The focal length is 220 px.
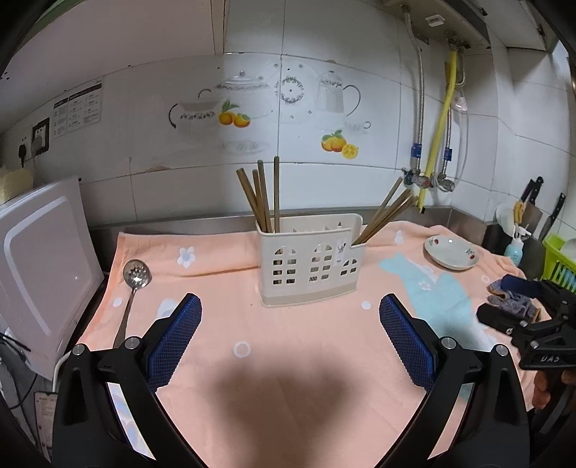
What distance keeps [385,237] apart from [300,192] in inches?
10.72

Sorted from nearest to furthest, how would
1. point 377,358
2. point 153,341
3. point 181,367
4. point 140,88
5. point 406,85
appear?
point 153,341
point 181,367
point 377,358
point 140,88
point 406,85

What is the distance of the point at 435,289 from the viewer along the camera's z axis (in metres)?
0.41

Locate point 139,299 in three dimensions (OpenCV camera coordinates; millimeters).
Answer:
(-297, 131, 350)

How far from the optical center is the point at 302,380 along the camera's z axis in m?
0.24

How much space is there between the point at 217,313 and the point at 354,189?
1.390 ft

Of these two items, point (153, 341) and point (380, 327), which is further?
point (380, 327)

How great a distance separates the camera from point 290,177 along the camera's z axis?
1.580 feet

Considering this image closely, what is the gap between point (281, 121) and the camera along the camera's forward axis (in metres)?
0.42

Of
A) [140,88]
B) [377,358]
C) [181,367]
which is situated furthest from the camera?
[140,88]

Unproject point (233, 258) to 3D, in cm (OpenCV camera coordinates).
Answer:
(-12.0, 5.4, 46.0)

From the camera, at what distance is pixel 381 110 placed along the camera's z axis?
0.47m

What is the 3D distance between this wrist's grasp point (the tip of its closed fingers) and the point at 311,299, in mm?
275

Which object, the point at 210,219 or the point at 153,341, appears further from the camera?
the point at 210,219

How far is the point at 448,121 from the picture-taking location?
1.592ft

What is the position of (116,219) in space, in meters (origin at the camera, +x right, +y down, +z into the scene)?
(-0.403, -0.031, 0.398)

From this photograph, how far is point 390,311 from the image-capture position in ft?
0.31

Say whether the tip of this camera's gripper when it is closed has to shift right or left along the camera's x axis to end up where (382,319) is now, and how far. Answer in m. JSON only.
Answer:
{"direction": "right", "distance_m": 0.049}

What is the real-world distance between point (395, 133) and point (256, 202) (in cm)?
44.8

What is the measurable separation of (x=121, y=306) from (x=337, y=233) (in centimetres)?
42.1

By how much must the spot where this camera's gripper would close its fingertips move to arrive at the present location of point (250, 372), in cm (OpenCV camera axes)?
(-5.3, 15.0, 11.8)

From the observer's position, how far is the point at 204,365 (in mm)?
248

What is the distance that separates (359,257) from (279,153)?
0.877 feet

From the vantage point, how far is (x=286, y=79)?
0.39m

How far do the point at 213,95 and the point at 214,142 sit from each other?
10.1 cm

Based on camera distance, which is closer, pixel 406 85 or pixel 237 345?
pixel 237 345

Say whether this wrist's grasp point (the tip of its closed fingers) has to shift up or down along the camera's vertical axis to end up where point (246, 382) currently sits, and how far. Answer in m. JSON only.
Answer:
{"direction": "down", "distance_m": 0.157}
